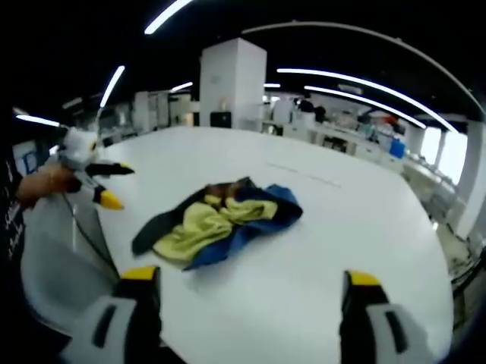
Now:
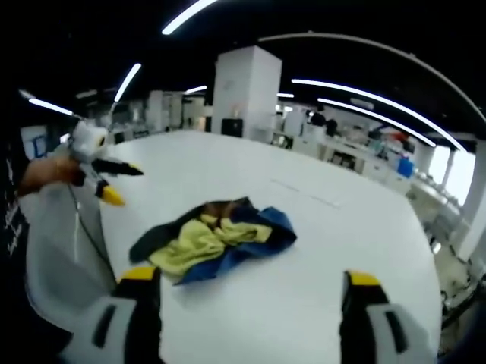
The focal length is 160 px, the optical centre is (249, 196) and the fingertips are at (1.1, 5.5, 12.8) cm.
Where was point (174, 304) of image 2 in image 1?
[184, 291]
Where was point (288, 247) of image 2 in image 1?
[294, 222]
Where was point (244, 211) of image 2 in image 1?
[248, 190]
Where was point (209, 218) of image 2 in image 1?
[214, 199]
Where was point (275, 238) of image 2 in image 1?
[281, 215]
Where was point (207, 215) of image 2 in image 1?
[211, 196]
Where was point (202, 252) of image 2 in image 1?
[209, 234]
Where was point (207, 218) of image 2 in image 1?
[211, 198]
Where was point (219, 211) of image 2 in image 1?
[222, 191]
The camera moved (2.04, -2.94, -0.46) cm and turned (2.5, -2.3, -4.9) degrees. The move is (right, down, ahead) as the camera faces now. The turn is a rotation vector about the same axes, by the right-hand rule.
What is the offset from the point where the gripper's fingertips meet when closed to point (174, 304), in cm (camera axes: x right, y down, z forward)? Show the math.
Same point in image 1: (184, 291)
Lens distortion: too large to triangulate
Depth ≈ 17.7 cm
Right of the camera ≈ -11.0 cm
Down from the camera ≈ 15.9 cm
Offset = (right, down, depth) - fingertips = (-11.0, 15.9, 17.7) - (1.1, 5.5, 12.8) = (-12.1, 10.4, 4.9) cm
Between the fingers? no
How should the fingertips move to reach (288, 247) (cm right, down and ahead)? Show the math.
Same point in image 1: (294, 222)
Lens distortion: too large to triangulate
Depth ≈ 31.1 cm
Right of the camera ≈ 8.0 cm
Down from the camera ≈ 10.5 cm
Offset = (right, down, depth) - fingertips = (8.0, 10.5, 31.1) - (1.1, 5.5, 12.8) = (6.9, 5.0, 18.3) cm
Between the fingers? no
